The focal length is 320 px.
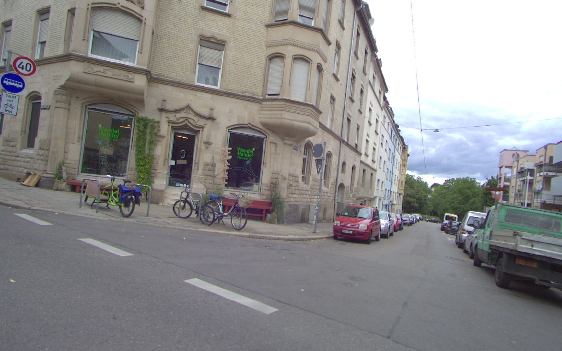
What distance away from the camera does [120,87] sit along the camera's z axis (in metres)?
12.5

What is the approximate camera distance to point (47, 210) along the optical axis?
8506 mm

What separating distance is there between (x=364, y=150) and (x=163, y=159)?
22009mm

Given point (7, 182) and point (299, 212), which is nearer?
point (7, 182)

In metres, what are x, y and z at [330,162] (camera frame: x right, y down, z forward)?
(3.35, -0.87, 21.70)

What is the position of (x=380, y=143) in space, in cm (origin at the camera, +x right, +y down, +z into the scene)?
(1248, -381, 3983)

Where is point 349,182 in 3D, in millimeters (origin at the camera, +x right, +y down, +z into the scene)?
(5837, 555, 26845)

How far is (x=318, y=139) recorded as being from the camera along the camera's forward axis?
18777 millimetres

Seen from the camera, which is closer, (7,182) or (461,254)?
(7,182)

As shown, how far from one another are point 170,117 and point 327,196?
1153 cm

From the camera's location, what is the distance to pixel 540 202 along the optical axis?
102ft

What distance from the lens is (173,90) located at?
13.9m

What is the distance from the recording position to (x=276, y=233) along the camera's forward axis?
10943 mm

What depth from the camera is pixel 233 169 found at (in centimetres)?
2045

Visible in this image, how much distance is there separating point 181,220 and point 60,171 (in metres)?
5.78

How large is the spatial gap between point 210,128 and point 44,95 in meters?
6.46

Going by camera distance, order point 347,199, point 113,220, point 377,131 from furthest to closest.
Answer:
1. point 377,131
2. point 347,199
3. point 113,220

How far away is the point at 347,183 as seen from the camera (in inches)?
1029

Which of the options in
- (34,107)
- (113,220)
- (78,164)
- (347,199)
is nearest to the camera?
(113,220)

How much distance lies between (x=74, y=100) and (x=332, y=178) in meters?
15.1

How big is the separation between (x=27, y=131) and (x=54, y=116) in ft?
7.92

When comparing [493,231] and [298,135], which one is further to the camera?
[298,135]

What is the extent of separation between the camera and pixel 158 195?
44.1ft
